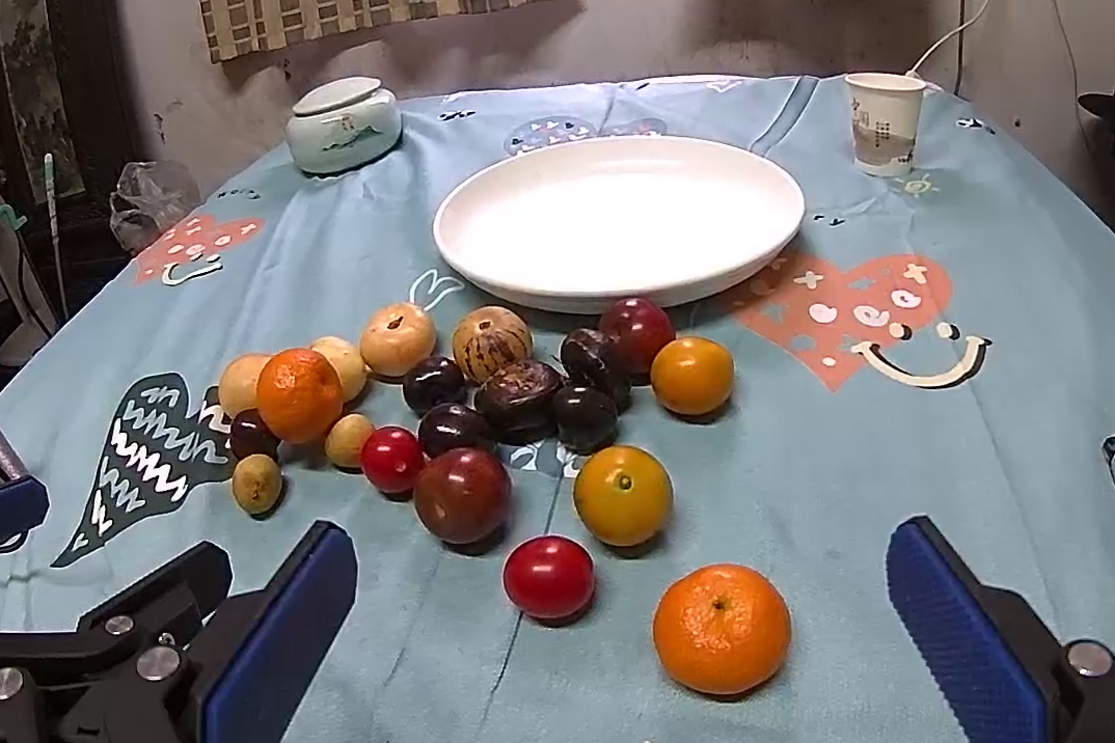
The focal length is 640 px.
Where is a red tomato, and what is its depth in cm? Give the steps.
Position in the image: (548, 577)
Endpoints: (502, 580), (596, 580)
Span in the image = 596 - 502 = 94 px
True span ~ 3.3 cm
Depth = focal length * true span / span in the image = 640 * 3.3 / 94 = 22.5 cm
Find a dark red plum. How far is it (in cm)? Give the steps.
Position in the image: (460, 494)
Endpoints: (456, 448), (468, 546)
Span in the image = sqrt((468 - 456)**2 + (546 - 448)**2) = 99 px
True span ~ 4.0 cm
Depth = focal length * true span / span in the image = 640 * 4.0 / 99 = 25.9 cm
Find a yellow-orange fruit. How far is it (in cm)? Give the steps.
Position in the image: (621, 494)
Endpoints: (592, 454), (654, 536)
Span in the image = sqrt((654 - 592)**2 + (536 - 454)**2) = 103 px
True span ~ 3.9 cm
Depth = focal length * true span / span in the image = 640 * 3.9 / 103 = 24.2 cm
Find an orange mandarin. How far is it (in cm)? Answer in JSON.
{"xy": [719, 629], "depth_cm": 18.3}
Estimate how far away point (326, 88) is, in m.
0.643
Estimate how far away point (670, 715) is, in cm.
18.7
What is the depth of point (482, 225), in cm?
46.4
